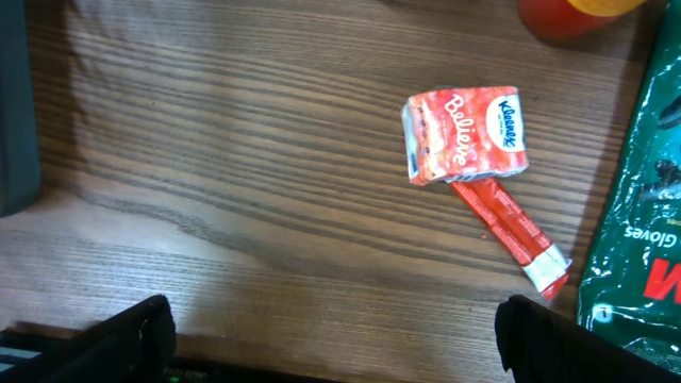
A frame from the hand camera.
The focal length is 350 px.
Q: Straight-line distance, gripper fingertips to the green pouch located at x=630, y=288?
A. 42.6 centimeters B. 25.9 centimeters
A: B
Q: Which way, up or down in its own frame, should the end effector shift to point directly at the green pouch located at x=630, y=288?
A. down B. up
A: A
